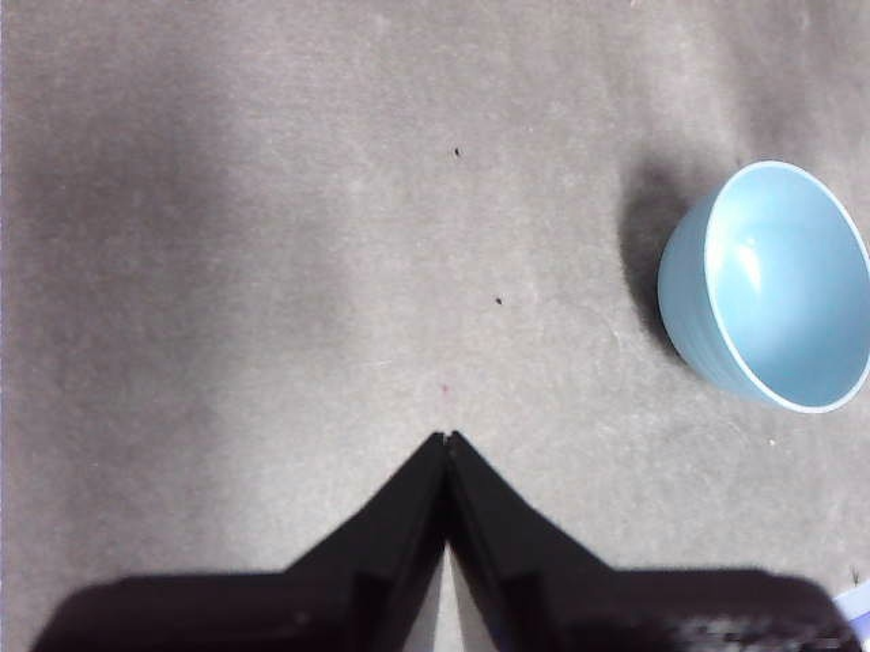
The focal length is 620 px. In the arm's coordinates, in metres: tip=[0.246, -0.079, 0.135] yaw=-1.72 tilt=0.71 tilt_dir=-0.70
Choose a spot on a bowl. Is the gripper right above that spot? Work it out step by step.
Bowl: at (768, 285)
Going straight down, the gripper lands at: (314, 476)
Error right in the image ≈ 0.245 m
Error up in the image ≈ 0.100 m
Image right, in the arm's axes = (cos(yaw), sin(yaw)) = (cos(-1.72), sin(-1.72)) = (-0.149, -0.989)
Image up, in the arm's axes = (-sin(yaw), cos(yaw)) = (0.989, -0.149)
Move = error right × image right + error up × image up = 0.245 × (-0.149, -0.989) + 0.100 × (0.989, -0.149) = (0.062, -0.257) m
Goal = tip + move = (0.246, -0.079) + (0.062, -0.257) = (0.308, -0.336) m
Length of the move = √(0.062² + (-0.257)²) = 0.264 m
Lined up (within 0.02 m)? 0.264 ≥ 0.02, so no
